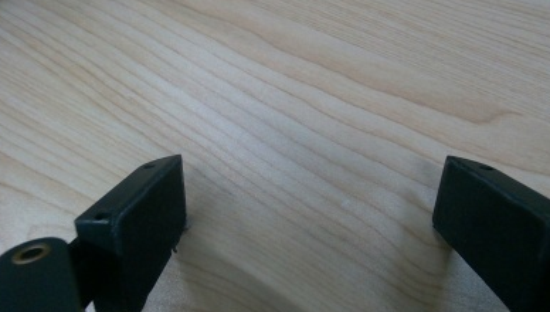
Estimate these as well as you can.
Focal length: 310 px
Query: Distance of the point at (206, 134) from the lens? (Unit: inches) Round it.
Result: 5in.
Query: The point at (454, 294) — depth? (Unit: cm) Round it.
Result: 9cm, roughly.
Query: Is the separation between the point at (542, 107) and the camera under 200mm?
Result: Yes
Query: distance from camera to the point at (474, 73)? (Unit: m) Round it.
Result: 0.13m.
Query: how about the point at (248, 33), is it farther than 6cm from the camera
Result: Yes
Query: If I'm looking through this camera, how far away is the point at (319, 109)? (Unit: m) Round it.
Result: Around 0.12m.
